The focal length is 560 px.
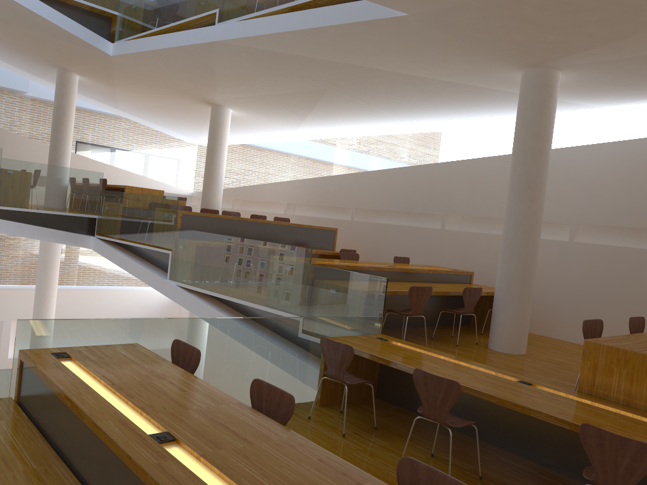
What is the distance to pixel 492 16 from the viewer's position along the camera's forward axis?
5.10m

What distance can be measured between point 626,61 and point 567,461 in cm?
409

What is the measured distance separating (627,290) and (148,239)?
681cm

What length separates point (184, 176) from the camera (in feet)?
52.6

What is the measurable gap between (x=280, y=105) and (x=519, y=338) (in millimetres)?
6355

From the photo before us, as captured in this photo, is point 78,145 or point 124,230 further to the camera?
point 78,145

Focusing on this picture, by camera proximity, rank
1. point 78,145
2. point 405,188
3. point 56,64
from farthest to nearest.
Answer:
point 78,145
point 56,64
point 405,188

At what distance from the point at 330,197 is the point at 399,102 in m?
3.13

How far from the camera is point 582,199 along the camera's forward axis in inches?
305

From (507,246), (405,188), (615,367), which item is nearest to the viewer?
(615,367)

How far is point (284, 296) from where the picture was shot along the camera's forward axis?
644 centimetres

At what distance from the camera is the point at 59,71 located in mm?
11785

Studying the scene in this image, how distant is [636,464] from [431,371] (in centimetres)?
156

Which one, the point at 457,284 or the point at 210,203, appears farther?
the point at 210,203

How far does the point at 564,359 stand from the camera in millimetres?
6447

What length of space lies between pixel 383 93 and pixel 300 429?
5.82 metres

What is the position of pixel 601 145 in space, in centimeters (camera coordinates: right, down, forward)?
(377, -131, 759)

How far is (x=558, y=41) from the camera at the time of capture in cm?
546

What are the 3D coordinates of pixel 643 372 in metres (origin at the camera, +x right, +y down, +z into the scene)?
(2.12, 0.87, 3.72)

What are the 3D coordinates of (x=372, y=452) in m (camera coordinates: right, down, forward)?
(0.35, 1.51, 4.03)

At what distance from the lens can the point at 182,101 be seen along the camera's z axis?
12.1 metres

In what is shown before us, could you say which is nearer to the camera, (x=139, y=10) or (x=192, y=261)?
(x=192, y=261)

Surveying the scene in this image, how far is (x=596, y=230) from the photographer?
779 centimetres
